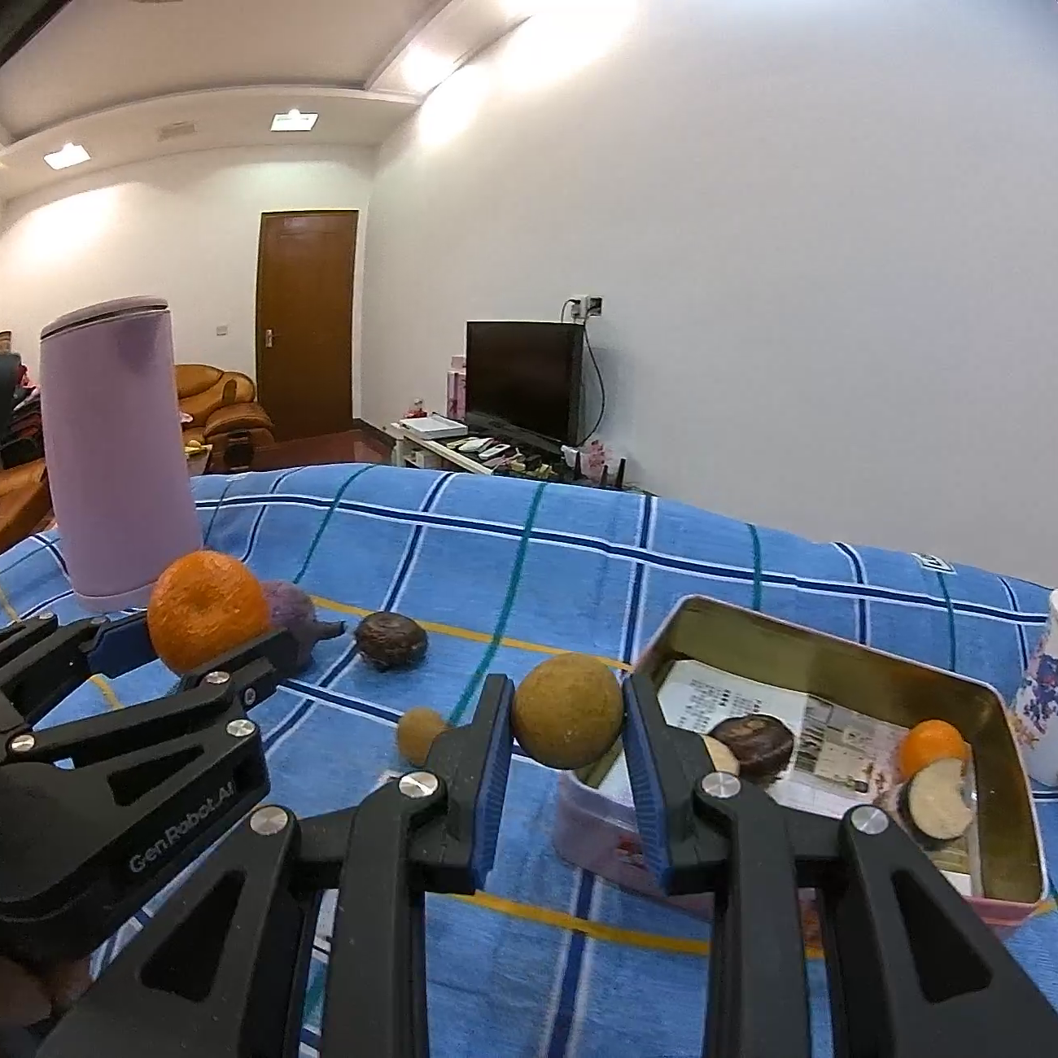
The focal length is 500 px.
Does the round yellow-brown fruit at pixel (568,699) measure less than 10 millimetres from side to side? no
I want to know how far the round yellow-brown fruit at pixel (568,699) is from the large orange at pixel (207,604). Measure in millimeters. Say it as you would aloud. one hundred nineteen millimetres
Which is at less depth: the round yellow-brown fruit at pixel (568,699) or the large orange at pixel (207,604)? the round yellow-brown fruit
